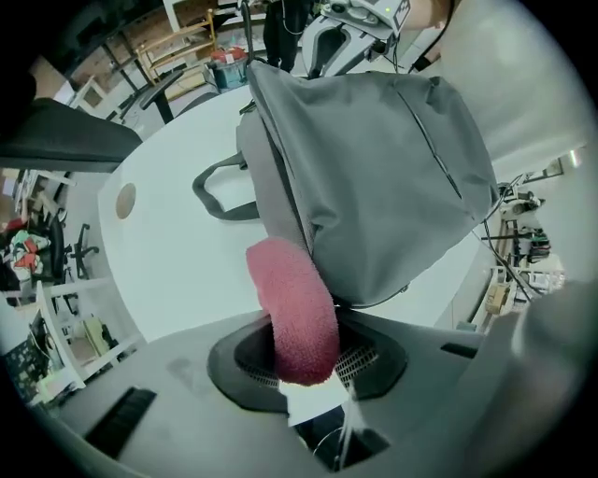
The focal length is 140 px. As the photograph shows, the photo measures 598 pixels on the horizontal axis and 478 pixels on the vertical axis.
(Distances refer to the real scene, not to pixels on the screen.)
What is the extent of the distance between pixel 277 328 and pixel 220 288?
124mm

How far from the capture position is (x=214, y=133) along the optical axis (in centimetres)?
15.8

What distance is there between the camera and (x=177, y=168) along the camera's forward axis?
0.148 meters

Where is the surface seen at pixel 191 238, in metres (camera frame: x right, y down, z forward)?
(-0.141, 0.000, 0.152)

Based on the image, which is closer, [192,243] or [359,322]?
[359,322]

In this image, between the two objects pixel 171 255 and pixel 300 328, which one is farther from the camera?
pixel 171 255

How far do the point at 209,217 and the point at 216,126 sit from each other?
141 mm

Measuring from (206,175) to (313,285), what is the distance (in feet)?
0.623

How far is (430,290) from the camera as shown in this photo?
0.213 metres

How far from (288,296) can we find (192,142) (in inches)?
9.64

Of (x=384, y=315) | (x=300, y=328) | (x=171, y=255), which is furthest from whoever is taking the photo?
(x=384, y=315)

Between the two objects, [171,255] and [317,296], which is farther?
[171,255]

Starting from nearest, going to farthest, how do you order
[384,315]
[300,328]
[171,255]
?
[300,328] < [171,255] < [384,315]

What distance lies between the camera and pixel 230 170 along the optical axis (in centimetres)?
16.6

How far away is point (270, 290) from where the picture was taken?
83 mm

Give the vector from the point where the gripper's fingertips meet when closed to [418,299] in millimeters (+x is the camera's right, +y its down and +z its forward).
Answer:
(206, 60, 98)

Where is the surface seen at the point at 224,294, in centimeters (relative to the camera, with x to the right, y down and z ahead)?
(-9.7, 7.1, 15.7)

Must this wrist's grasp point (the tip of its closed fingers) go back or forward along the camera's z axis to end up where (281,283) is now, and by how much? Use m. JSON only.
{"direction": "back", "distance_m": 0.029}

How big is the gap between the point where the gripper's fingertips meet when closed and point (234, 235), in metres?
0.120

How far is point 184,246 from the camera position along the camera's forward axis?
0.491 ft

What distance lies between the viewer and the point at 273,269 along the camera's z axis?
87 mm

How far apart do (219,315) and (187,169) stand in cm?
20.1

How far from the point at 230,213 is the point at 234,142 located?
0.103 meters

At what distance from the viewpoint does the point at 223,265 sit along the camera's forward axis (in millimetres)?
160

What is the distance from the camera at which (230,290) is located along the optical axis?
159mm

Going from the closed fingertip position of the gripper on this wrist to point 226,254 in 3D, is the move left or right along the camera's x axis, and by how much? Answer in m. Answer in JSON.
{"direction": "left", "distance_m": 0.102}

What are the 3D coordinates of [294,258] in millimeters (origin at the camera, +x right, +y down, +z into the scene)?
(-5, 13, 89)
